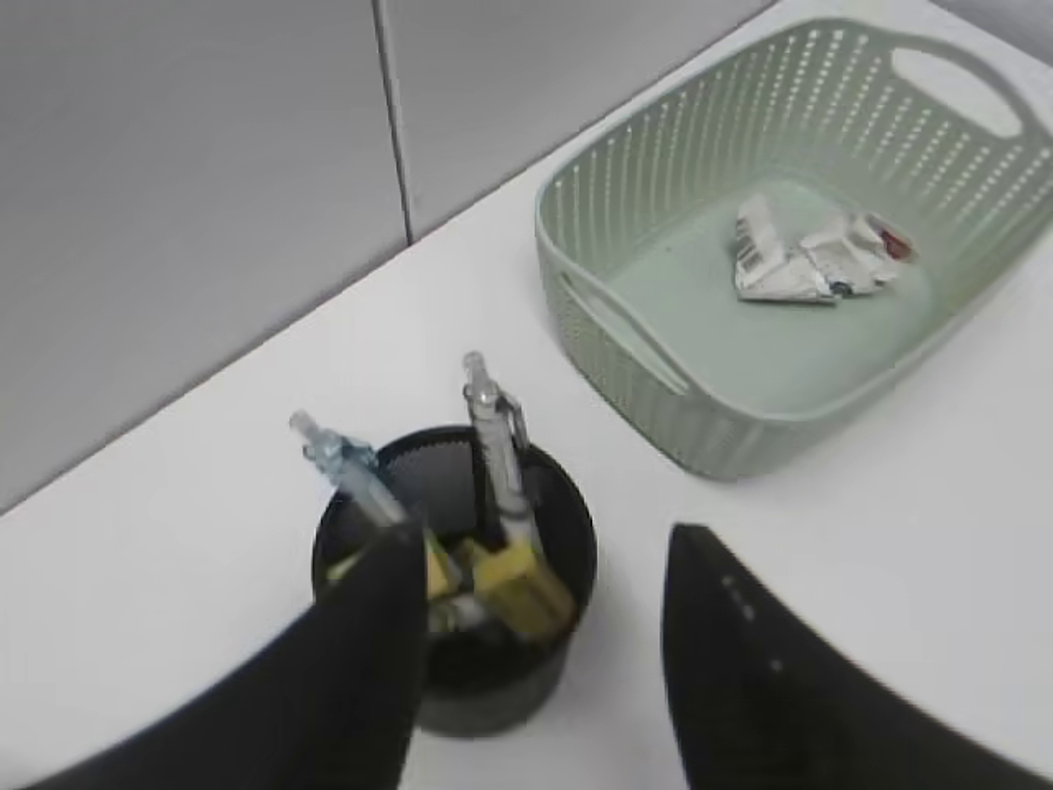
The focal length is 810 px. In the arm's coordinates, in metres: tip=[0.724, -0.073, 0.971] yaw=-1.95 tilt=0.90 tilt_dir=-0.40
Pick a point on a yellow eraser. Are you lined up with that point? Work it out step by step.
Yellow eraser: at (524, 586)
Going straight down, the gripper lands at: (517, 748)
Offset right in the image ≈ 0.000 m
Offset up in the image ≈ 0.033 m
Image right, in the arm's axes = (cos(yaw), sin(yaw)) = (cos(-1.95), sin(-1.95)) = (-0.370, -0.929)
Image up, in the arm's axes = (-sin(yaw), cos(yaw)) = (0.929, -0.370)
Move = offset right · image right + offset up · image up = 0.000 · (-0.370, -0.929) + 0.033 · (0.929, -0.370) = (0.031, -0.012) m
Target = tip + move = (0.724, -0.073) + (0.031, -0.012) = (0.755, -0.085) m
Length of the move = √(0.031² + (-0.012)²) = 0.033 m
Lined up (within 0.02 m)? 0.033 ≥ 0.02, so no
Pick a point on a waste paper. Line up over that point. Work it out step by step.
Waste paper: at (815, 254)
Going straight down, the gripper lands at: (517, 748)
Offset right in the image ≈ 0.143 m
Offset up in the image ≈ 0.217 m
Image right, in the arm's axes = (cos(yaw), sin(yaw)) = (cos(-1.95), sin(-1.95)) = (-0.370, -0.929)
Image up, in the arm's axes = (-sin(yaw), cos(yaw)) = (0.929, -0.370)
Move = offset right · image right + offset up · image up = 0.143 · (-0.370, -0.929) + 0.217 · (0.929, -0.370) = (0.149, -0.213) m
Target = tip + move = (0.724, -0.073) + (0.149, -0.213) = (0.873, -0.286) m
Length of the move = √(0.149² + (-0.213)²) = 0.260 m
Lined up before the move (within 0.02 m)? 0.260 ≥ 0.02, so no
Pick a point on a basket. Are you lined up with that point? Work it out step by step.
Basket: at (658, 313)
Going straight down, the gripper lands at: (517, 748)
Offset right in the image ≈ 0.069 m
Offset up in the image ≈ 0.195 m
Image right, in the arm's axes = (cos(yaw), sin(yaw)) = (cos(-1.95), sin(-1.95)) = (-0.370, -0.929)
Image up, in the arm's axes = (-sin(yaw), cos(yaw)) = (0.929, -0.370)
Move = offset right · image right + offset up · image up = 0.069 · (-0.370, -0.929) + 0.195 · (0.929, -0.370) = (0.156, -0.136) m
Target = tip + move = (0.724, -0.073) + (0.156, -0.136) = (0.880, -0.209) m
Length of the move = √(0.156² + (-0.136)²) = 0.207 m
Lined up (within 0.02 m)? 0.207 ≥ 0.02, so no
